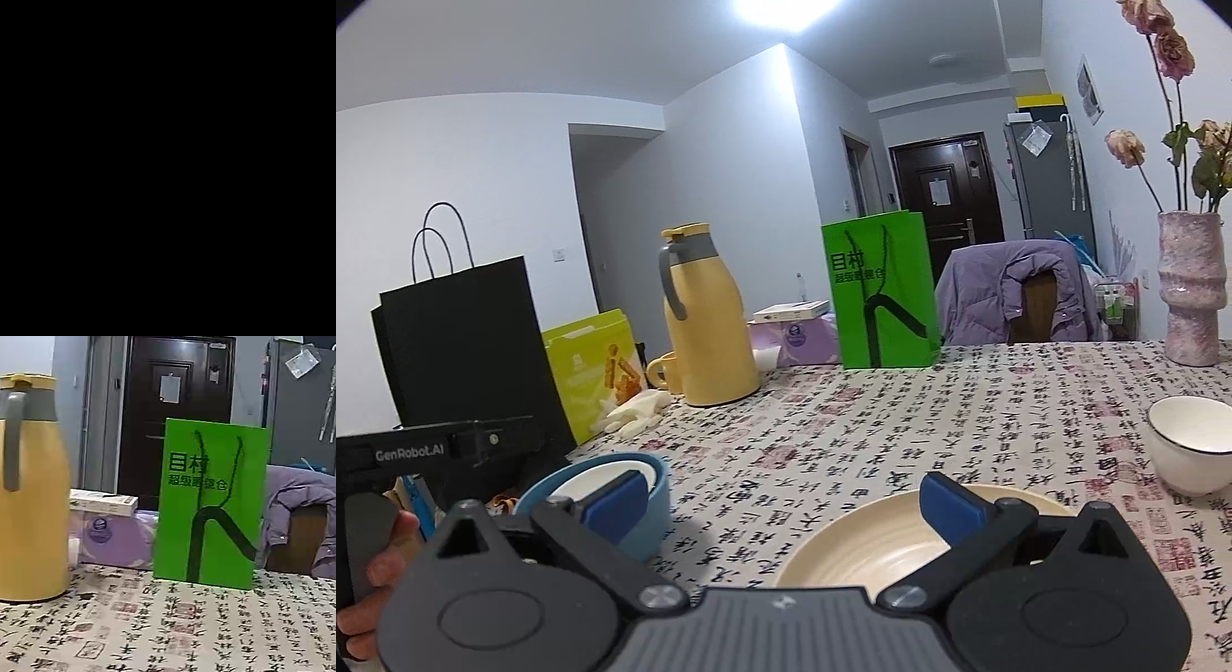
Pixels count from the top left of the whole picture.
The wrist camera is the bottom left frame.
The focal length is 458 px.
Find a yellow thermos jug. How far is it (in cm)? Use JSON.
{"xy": [22, 498], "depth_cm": 60.4}
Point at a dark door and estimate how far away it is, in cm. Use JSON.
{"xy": [177, 407], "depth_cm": 496.4}
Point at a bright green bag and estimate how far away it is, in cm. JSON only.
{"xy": [211, 505], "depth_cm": 75.5}
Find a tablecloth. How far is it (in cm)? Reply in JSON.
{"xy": [205, 639], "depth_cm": 57.5}
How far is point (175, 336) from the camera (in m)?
4.725
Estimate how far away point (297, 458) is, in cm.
312.1
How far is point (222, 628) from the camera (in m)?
0.606
